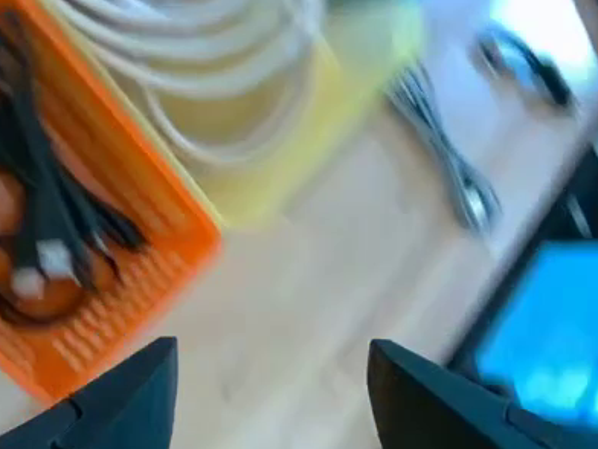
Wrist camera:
Operator: the orange slotted plastic basket at x=45, y=323 less than 9.4 centimeters from the end effector fingertips
(yes/no)
Robot: no
